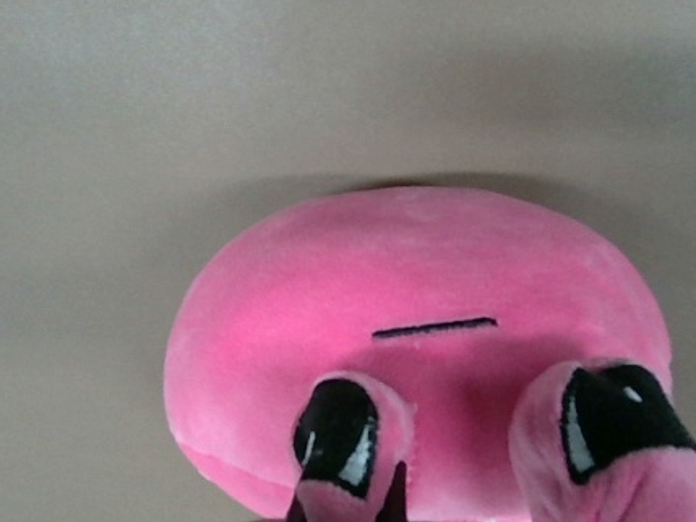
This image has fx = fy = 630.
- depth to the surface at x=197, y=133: 0.285 metres
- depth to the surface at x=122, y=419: 0.336 metres
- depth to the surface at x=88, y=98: 0.284 metres
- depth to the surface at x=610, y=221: 0.280 metres
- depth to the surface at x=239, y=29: 0.270 metres
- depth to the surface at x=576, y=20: 0.256 metres
